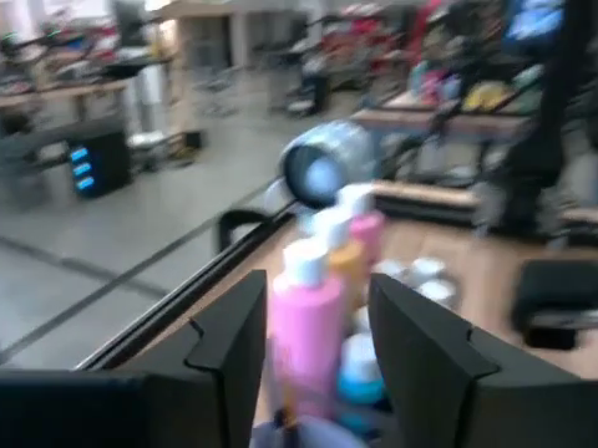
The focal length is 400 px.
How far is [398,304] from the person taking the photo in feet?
0.276

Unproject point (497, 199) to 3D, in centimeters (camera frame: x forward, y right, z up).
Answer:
(69.0, 33.4, 4.1)

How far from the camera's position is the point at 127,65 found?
155.99 inches

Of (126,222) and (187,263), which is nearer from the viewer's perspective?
(187,263)

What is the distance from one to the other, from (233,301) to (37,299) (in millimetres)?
2399

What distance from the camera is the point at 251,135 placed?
5250 millimetres

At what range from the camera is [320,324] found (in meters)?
0.269

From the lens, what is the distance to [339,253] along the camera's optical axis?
1.043 ft

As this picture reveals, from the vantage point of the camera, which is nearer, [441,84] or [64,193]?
[441,84]

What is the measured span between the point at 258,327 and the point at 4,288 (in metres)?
2.612

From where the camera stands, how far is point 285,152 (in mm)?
616

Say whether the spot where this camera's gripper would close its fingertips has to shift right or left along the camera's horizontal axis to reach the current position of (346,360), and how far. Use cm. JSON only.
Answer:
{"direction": "right", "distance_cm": 2.7}

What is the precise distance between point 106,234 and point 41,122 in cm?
133.3

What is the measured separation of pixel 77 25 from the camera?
12.283 feet

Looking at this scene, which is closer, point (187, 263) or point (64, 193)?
point (187, 263)

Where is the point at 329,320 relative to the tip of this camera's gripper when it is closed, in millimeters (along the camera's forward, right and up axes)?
(161, 14, -45)

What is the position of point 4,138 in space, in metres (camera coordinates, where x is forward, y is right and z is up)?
(2.953, -2.233, 0.647)

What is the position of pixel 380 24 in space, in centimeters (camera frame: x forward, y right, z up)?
(503.7, 100.9, 247.8)

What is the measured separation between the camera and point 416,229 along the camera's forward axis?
683 mm

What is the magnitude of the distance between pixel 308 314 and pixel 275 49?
5722mm

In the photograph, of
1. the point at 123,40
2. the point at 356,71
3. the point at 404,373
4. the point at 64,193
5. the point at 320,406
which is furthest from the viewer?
the point at 356,71

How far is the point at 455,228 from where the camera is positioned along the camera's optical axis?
2.248 feet

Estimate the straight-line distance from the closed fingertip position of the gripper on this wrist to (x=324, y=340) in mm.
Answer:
175

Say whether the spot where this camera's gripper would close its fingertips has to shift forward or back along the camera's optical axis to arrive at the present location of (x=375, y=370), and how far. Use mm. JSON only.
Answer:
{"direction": "forward", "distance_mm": 163}

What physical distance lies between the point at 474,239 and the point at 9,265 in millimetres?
2659

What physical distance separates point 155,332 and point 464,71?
5.210 feet

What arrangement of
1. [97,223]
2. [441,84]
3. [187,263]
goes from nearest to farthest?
[441,84], [187,263], [97,223]
